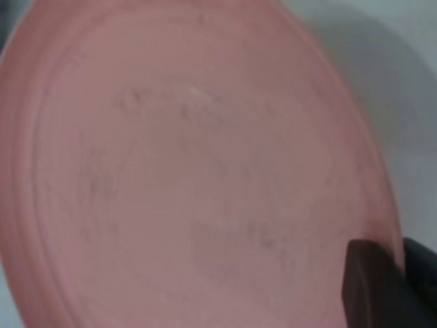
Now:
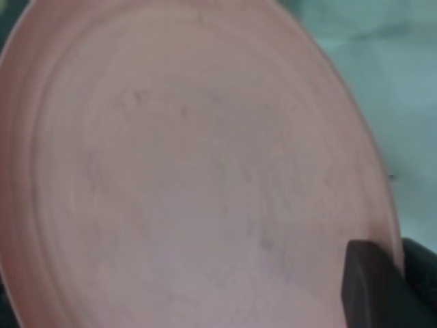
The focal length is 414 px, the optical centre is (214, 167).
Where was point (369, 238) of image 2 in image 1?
moved
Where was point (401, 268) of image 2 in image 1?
on the gripper
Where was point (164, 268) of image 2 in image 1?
out of view
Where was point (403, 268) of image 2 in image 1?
on the gripper
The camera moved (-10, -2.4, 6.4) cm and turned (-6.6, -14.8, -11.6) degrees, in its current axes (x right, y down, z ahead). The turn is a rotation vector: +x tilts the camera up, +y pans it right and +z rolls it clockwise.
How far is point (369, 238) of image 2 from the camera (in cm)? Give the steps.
In image 1: it moved, so can't triangulate
Depth by eye: about 12.7 cm
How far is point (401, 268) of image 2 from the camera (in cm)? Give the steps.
In image 1: it moves with the camera, so can't triangulate
Depth by eye: about 11.6 cm
